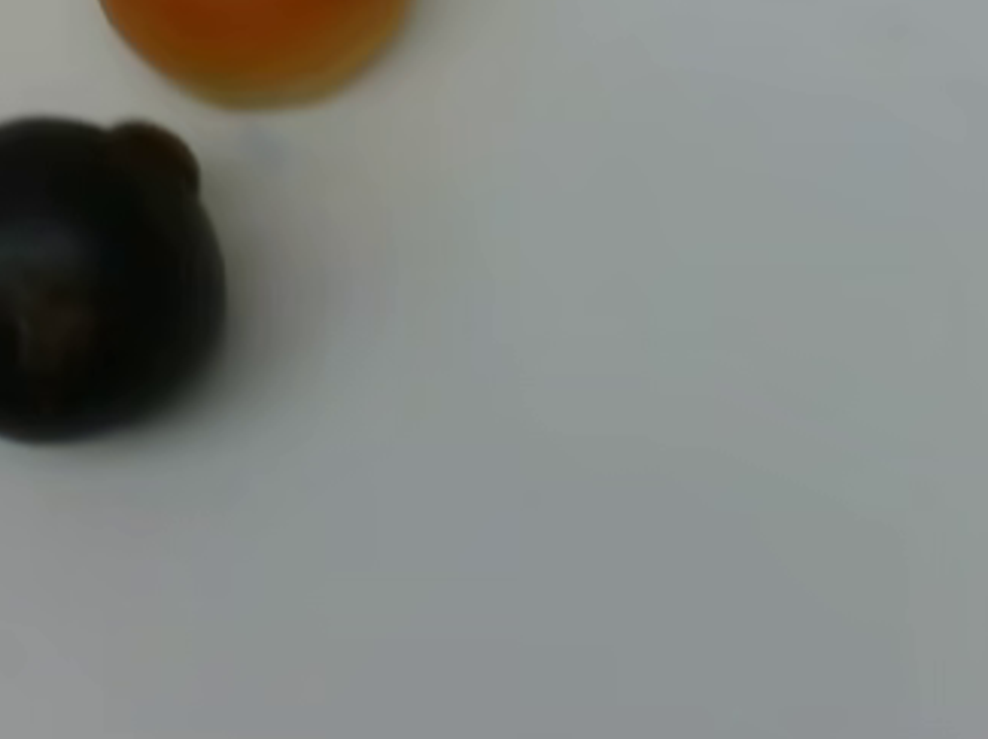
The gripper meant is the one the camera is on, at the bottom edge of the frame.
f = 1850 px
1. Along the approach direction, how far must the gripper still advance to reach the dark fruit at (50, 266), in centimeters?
about 20 centimeters
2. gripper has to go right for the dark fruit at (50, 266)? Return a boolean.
false
